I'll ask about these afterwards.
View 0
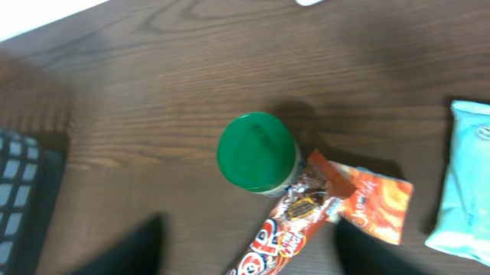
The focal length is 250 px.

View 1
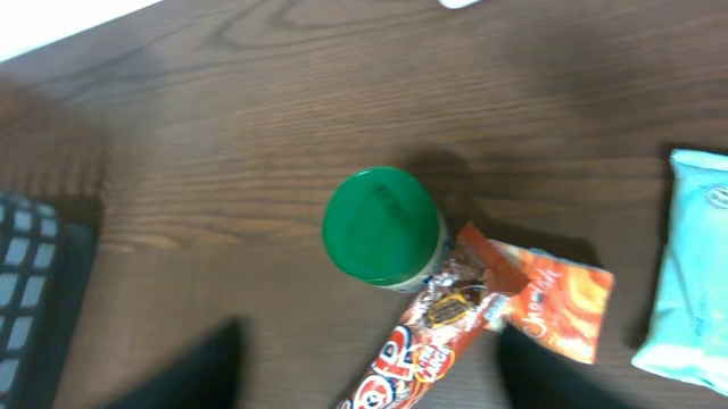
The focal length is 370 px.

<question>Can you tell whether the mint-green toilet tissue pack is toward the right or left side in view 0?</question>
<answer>Right</answer>
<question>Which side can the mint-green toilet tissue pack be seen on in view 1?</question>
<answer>Right</answer>
